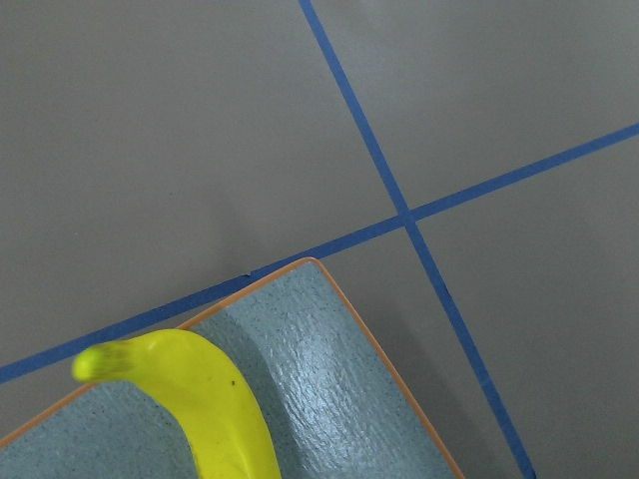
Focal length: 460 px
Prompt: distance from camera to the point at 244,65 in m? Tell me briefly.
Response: Its depth is about 0.388 m.

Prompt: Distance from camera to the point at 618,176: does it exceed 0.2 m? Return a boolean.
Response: true

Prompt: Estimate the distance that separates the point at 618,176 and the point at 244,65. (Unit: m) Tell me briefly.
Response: roughly 0.347 m

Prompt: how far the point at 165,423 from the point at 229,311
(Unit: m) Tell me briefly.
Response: I'd say 0.071 m.

